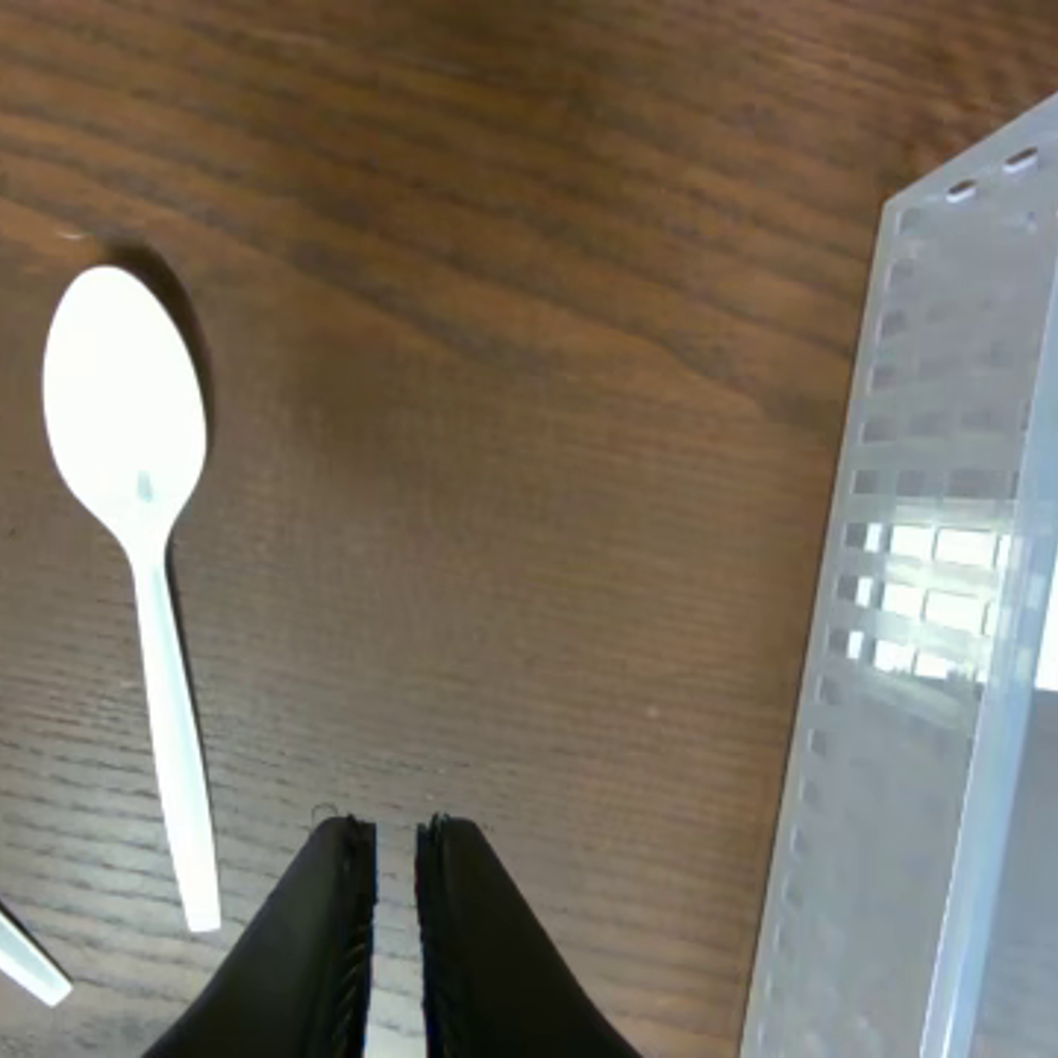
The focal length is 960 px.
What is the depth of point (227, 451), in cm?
24.2
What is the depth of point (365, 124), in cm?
24.0
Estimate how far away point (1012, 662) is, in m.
0.174
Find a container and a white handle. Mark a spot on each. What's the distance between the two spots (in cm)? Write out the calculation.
Container: pixel (1041, 883), depth ≈ 26.8 cm
White handle: pixel (166, 680), depth ≈ 24.4 cm
Difference in the image plane ≈ 25.0 cm
Depth difference = 26.8 - 24.4 = 2.4 cm
Distance = √(difference in the image plane² + depth difference²) = √(25.0² + 2.4²) = 25.1 cm
